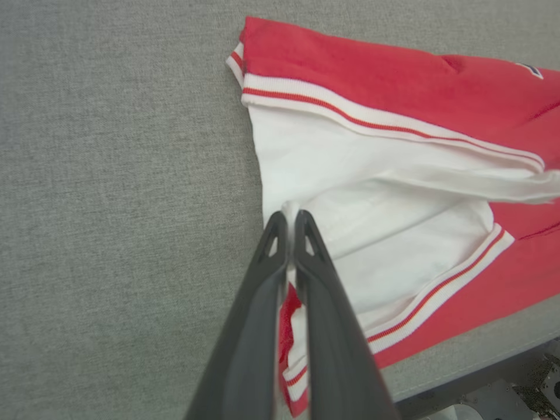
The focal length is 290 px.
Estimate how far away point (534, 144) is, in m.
0.19
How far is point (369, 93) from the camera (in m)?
0.17
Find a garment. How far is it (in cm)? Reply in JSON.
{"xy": [412, 139], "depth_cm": 17.6}
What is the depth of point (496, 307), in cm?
18.3
